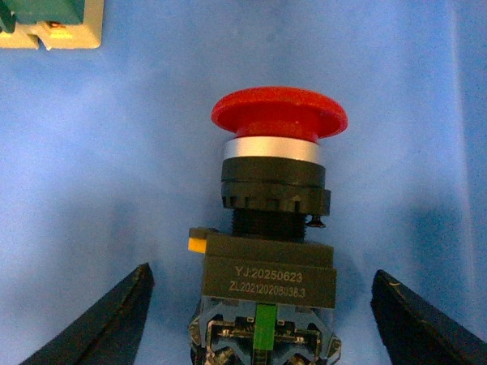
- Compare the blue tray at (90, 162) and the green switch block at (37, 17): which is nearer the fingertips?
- the blue tray
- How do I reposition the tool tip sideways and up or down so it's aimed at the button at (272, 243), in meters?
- 0.002 meters to the right / 0.021 meters up
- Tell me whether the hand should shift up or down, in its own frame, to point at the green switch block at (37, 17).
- up
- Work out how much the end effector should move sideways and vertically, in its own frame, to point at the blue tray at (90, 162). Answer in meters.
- 0.057 meters to the left / 0.024 meters up
